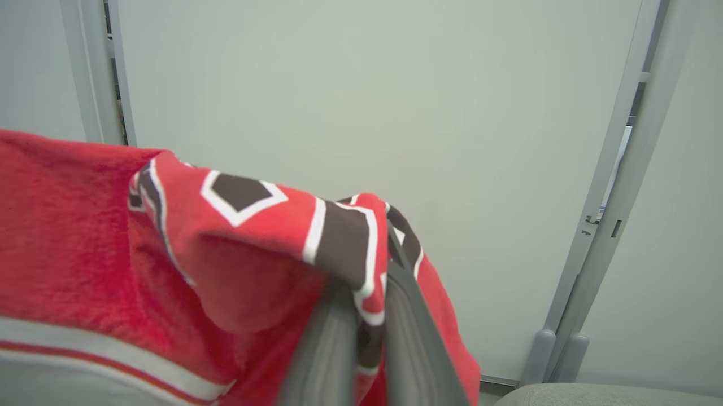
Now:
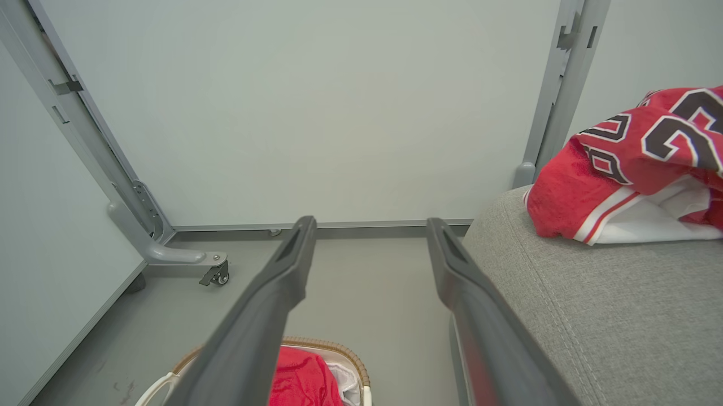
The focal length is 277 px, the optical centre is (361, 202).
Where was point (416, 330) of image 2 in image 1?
out of view
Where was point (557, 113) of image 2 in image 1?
[580, 289]
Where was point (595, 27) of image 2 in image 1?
[619, 221]
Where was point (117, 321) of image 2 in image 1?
out of view
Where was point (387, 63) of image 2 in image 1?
[419, 215]
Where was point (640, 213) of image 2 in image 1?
out of view
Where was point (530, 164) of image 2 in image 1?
[551, 333]
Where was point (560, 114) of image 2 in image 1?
[583, 290]
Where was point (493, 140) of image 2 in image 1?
[514, 302]
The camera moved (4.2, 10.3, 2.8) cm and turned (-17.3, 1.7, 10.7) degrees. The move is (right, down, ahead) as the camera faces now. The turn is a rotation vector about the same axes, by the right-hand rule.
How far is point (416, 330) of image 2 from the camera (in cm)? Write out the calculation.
Same point in image 1: out of view, so can't triangulate
Depth by eye ≈ 56.4 cm
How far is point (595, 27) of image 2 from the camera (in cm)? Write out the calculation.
Same point in image 1: (619, 221)
Lens distortion: too large to triangulate
Depth by eye ≈ 46.4 cm
